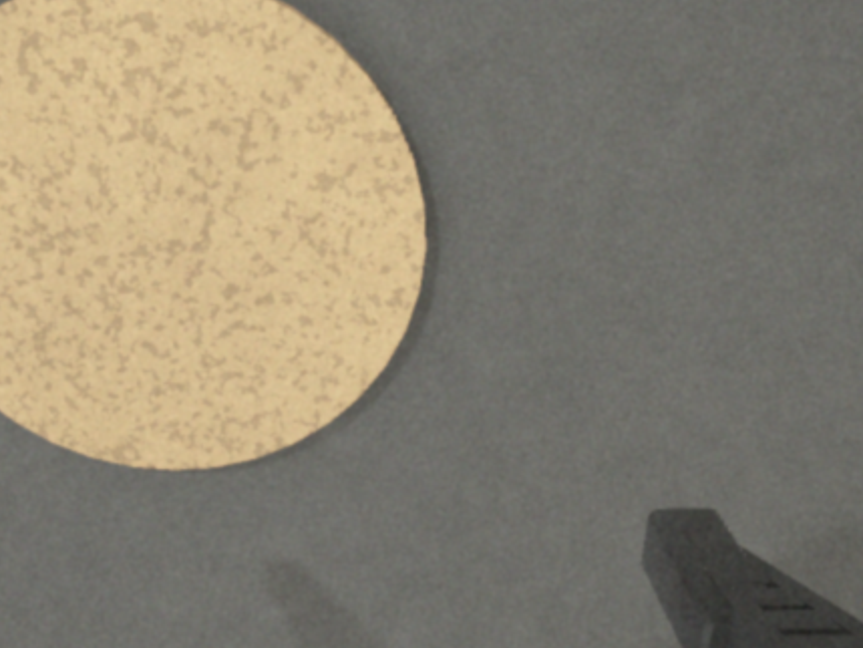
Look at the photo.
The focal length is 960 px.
**what correction lines the end effector up with the coaster located at [157, 218]? horizontal and vertical
(Unit: centimeters) Reply in plain English.**
Translate 1.6 centimetres left and 1.4 centimetres up.

**how far left or right do the fingers have to go to be in line with the surface at [300, 75]
(Unit: centimeters) Reply in plain English.**
Something like 0.7 centimetres right.

**How far do the fingertips need to slide left or right to match up with the surface at [387, 419] (centimeters)? Reply in plain English.**
Probably 2.2 centimetres right.

**How far apart are the fingertips and the surface at [540, 300] (centimeters)? Reply in plain English.**
8.3 centimetres from the fingertips.

**If I'm looking through this camera, how far away is the coaster located at [157, 218] (centimeters)? Reply in plain English.**
I'd say 15.3 centimetres.

**Depth estimate for the surface at [300, 75], please. (Unit: centimeters) Reply in plain English.**
Roughly 14.4 centimetres.

